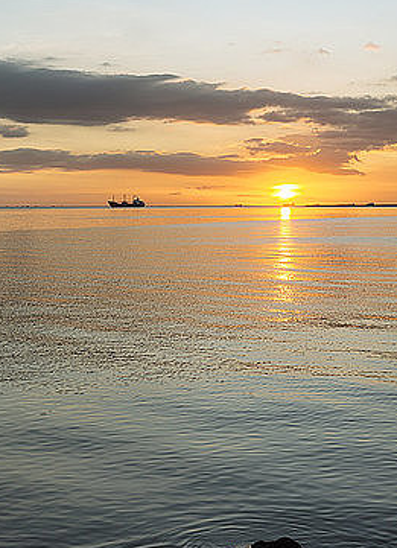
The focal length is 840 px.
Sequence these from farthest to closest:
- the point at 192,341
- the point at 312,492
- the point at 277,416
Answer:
1. the point at 192,341
2. the point at 277,416
3. the point at 312,492

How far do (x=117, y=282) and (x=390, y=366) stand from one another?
1582 inches

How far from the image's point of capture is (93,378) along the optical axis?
35.8 meters

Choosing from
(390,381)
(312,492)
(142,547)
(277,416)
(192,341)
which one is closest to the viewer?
(142,547)

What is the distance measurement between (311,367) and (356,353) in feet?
13.2

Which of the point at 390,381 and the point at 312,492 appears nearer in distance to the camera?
the point at 312,492

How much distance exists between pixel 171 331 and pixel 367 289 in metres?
26.1

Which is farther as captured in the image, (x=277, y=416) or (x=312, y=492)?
(x=277, y=416)

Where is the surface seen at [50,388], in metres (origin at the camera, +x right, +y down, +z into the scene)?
(-6.01, 4.69, 33.70)

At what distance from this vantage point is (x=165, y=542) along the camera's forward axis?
63.3ft

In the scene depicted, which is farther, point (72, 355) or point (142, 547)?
point (72, 355)

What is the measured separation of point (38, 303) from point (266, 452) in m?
37.3

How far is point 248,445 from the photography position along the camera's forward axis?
2666 cm

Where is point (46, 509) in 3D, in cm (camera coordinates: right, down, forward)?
(-389, 602, 2108)

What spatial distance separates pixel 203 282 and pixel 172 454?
5223cm

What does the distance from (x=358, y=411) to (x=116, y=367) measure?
12.0 m

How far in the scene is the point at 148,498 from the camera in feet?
72.2

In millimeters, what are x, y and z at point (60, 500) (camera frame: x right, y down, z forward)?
(-3638, 5946, 21688)

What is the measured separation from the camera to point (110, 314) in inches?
2170

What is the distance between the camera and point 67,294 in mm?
66077

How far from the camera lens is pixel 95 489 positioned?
74.1ft

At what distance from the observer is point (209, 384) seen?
1381 inches

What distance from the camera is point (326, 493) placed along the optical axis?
73.8 feet
